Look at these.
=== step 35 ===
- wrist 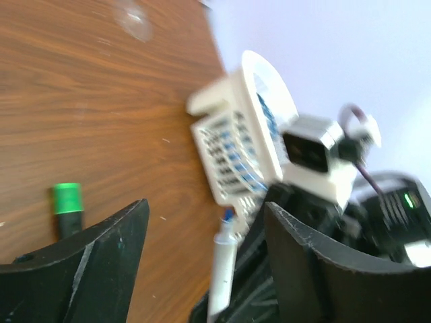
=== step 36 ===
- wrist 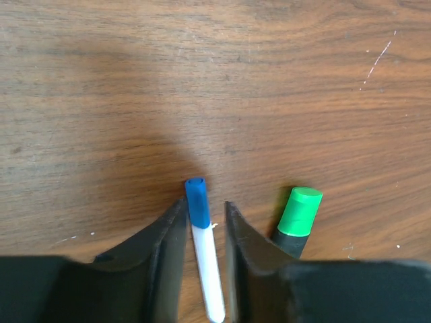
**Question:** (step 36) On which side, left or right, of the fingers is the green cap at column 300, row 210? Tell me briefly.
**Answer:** Right for the green cap at column 300, row 210.

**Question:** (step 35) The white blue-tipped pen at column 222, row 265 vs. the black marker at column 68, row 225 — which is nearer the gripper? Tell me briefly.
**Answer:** The nearer one: the white blue-tipped pen.

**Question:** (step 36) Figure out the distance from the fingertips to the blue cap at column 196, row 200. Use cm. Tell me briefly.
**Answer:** Approximately 1cm.

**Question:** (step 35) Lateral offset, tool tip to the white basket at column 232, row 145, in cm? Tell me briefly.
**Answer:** 3cm right, more or less.

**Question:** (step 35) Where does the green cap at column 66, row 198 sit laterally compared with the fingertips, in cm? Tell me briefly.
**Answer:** About 16cm left.

